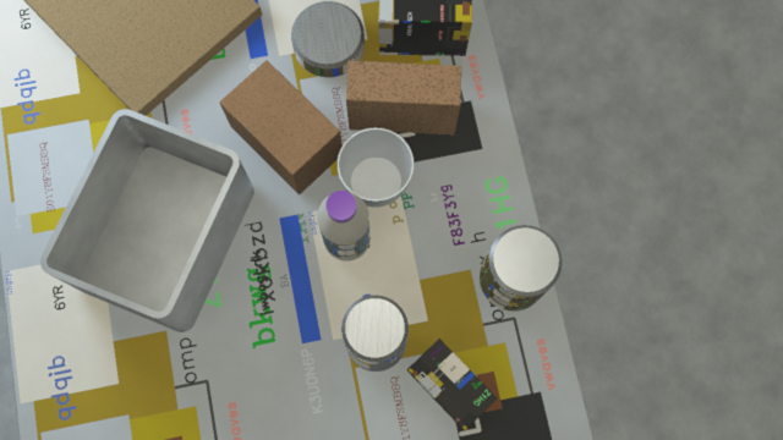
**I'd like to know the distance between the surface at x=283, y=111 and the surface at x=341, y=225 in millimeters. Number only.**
158

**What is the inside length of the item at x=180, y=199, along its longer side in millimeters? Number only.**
175

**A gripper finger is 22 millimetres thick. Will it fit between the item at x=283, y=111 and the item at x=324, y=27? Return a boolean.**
true

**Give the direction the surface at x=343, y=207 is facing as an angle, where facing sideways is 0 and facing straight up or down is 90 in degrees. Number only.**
90

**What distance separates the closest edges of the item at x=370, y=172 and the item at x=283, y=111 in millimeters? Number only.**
10

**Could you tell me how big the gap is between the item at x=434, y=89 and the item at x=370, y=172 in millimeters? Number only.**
22

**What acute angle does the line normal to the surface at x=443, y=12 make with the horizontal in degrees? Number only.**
90

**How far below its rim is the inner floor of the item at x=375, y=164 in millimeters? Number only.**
66

